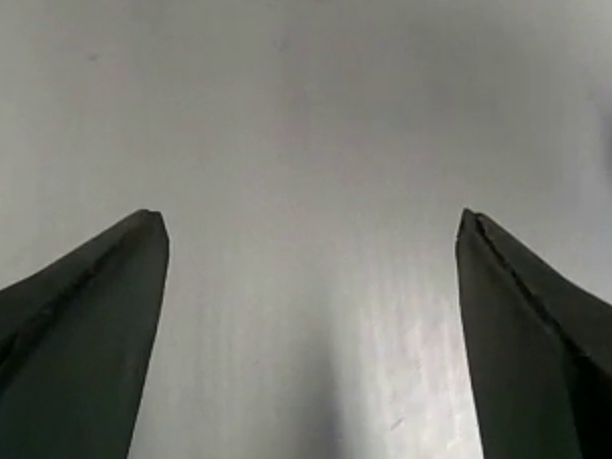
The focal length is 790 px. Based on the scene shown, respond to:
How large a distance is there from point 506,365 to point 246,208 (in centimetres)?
14.4

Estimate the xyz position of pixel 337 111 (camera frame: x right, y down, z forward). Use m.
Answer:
(0.010, -0.038, 0.254)

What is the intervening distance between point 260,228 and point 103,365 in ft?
0.42

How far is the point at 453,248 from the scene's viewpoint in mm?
243

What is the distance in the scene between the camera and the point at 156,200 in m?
0.24

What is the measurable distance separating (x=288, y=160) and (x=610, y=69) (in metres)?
0.12

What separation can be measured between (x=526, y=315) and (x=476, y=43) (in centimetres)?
18.1

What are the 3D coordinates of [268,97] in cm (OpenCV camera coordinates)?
(-1.2, -4.3, 25.5)

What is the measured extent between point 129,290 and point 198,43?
5.81 inches

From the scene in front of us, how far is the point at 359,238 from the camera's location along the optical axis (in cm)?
24.3

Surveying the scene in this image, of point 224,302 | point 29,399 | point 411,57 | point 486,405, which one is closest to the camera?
point 29,399

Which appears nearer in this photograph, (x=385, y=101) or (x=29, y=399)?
(x=29, y=399)

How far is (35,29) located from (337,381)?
0.491 ft

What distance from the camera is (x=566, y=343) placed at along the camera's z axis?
8.8 centimetres

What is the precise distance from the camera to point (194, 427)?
228mm

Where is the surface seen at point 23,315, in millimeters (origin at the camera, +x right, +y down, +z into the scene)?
(-34, 10, 97)

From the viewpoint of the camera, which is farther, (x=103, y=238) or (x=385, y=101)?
(x=385, y=101)

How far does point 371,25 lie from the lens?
262 mm

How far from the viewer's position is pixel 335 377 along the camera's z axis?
0.763ft

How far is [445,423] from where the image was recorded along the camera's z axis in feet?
0.75

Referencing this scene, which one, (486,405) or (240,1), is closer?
(486,405)

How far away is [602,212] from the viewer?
24.7cm

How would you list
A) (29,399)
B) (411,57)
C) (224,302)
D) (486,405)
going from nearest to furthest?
(29,399) → (486,405) → (224,302) → (411,57)
